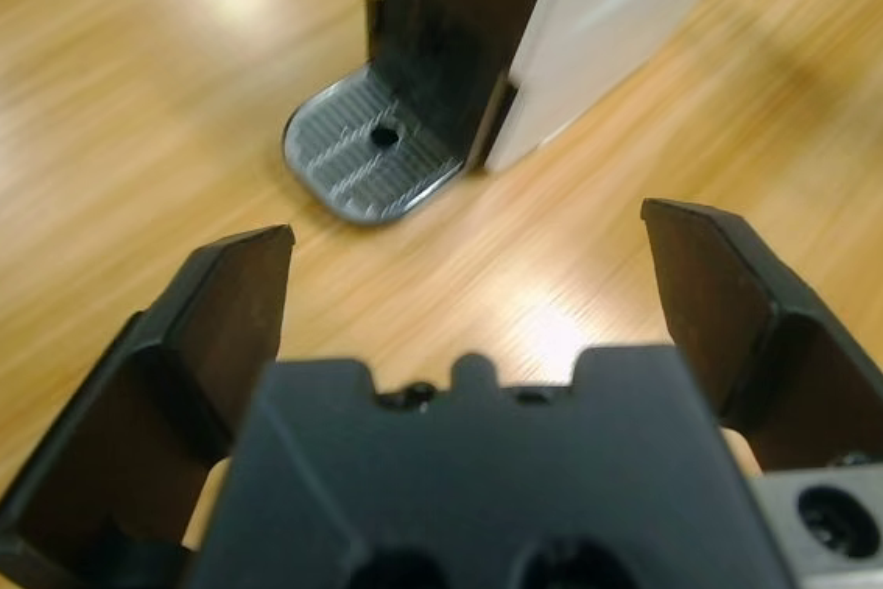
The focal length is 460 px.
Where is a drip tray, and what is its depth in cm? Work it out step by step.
Position in the image: (358, 145)
Edges: (311, 98), (414, 204)
Span in the image = √((414 − 311)² + (204 − 98)²) = 148 px
Actual span ≈ 8.3 cm
Depth = focal length × actual span / span in the image = 460 × 8.3 / 148 = 25.8 cm
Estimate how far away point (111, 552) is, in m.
0.060
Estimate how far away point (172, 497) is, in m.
0.077
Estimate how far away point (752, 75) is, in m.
0.365
